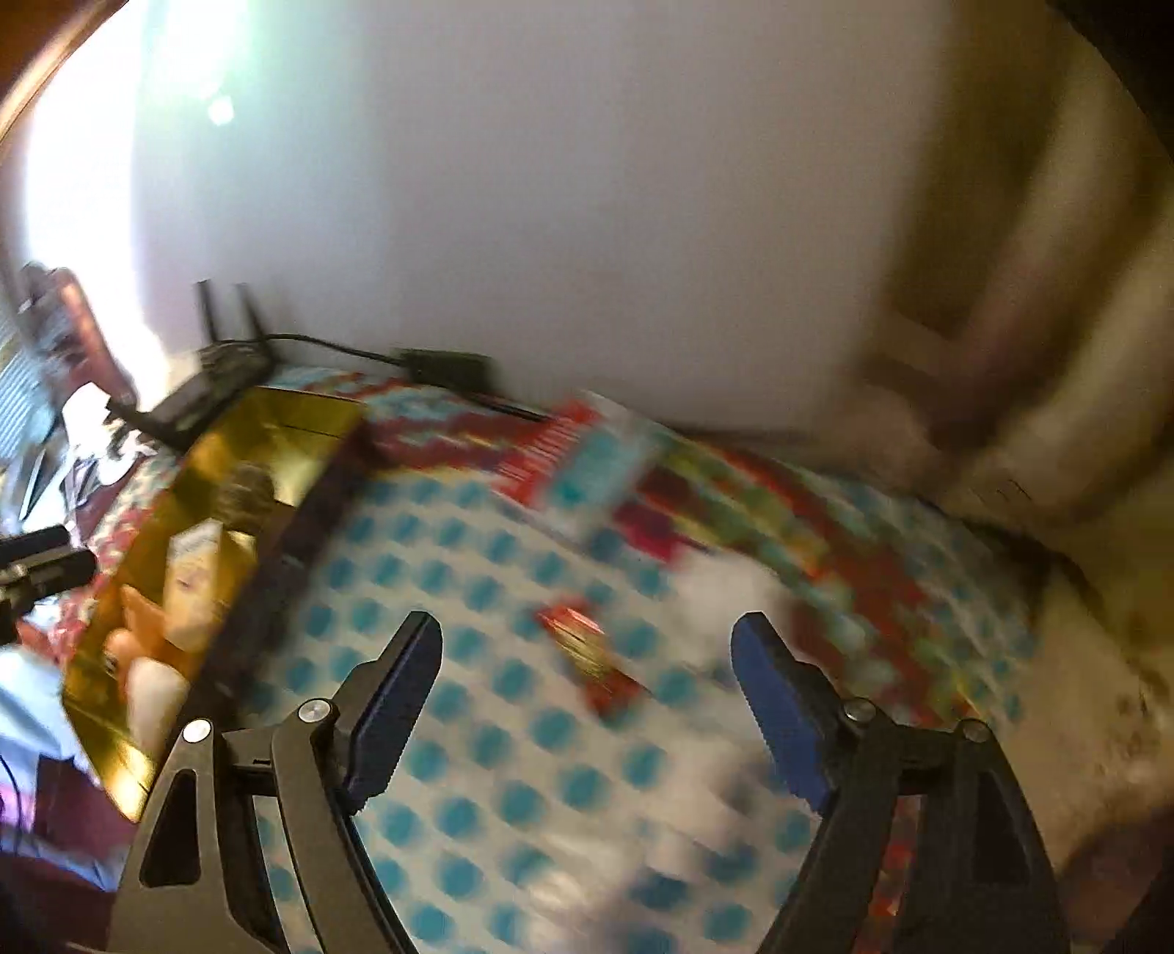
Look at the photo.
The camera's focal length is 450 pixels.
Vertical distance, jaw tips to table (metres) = 0.11
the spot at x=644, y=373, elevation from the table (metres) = 0.04
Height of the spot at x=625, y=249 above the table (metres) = 0.13
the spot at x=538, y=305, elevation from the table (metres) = 0.08
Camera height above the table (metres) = 0.23
